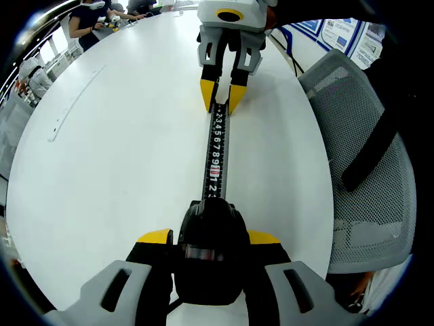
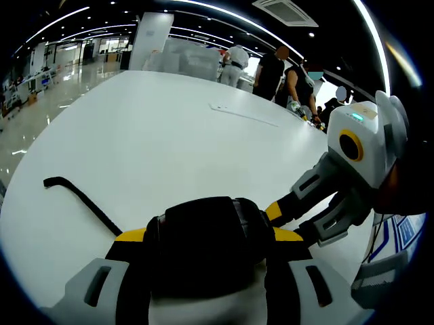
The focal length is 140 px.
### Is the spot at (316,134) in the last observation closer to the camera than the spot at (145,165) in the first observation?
no

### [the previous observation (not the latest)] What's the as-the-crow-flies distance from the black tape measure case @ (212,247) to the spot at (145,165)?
14.1 cm

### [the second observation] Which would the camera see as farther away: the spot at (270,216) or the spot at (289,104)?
the spot at (289,104)

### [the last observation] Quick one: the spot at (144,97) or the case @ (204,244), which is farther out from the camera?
the spot at (144,97)

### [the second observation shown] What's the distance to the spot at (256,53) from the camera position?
438.9 cm

